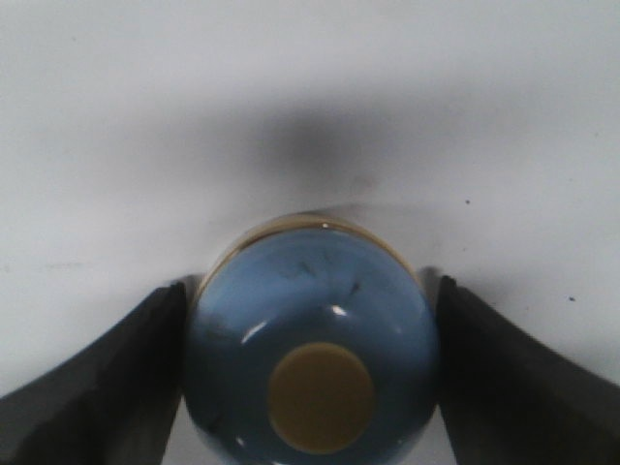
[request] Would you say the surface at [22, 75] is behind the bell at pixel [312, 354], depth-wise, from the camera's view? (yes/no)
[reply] Yes.
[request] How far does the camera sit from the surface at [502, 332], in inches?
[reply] 3.5 inches.
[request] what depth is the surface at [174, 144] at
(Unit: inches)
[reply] 5.0 inches.
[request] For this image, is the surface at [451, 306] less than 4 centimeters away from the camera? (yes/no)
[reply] No.
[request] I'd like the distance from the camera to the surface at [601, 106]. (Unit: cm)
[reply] 13.4 centimeters.
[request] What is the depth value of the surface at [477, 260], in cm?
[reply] 13.2 centimeters.
